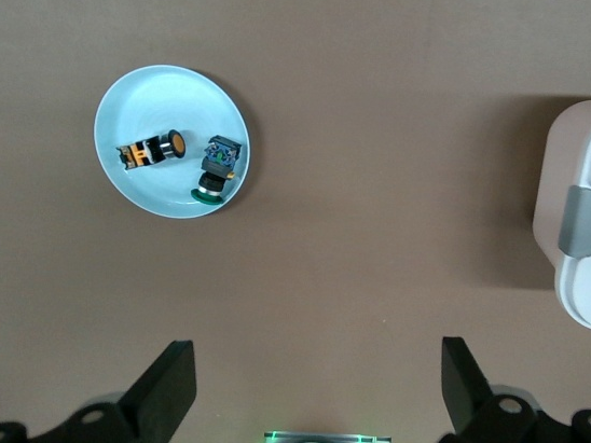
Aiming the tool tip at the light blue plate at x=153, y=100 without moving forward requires 0.222 metres left and 0.138 metres up.
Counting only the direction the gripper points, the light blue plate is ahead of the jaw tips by 0.345 metres.
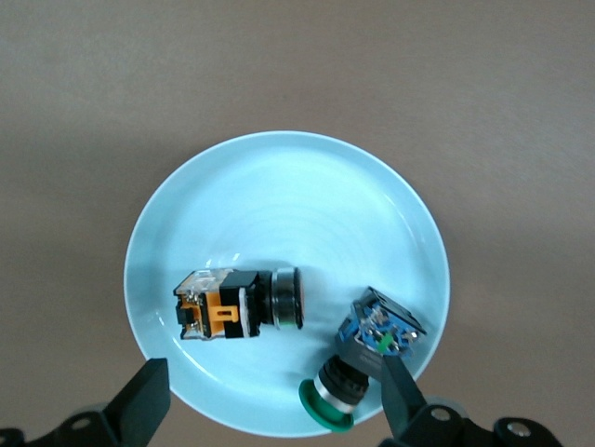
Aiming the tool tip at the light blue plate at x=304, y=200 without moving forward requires 0.013 metres right and 0.074 metres up.
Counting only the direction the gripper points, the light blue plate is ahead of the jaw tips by 0.055 metres.
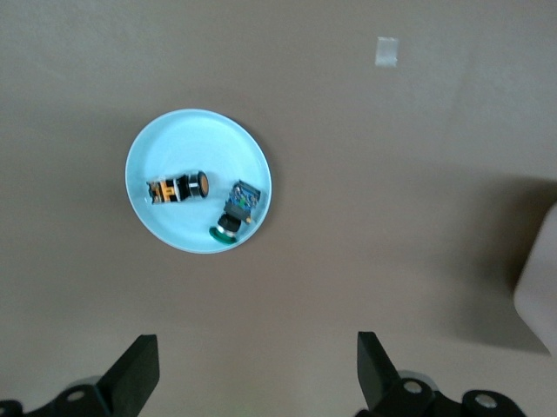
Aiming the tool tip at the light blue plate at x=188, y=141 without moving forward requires 0.107 metres left and 0.129 metres up.
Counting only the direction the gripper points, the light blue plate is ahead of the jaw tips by 0.273 metres.
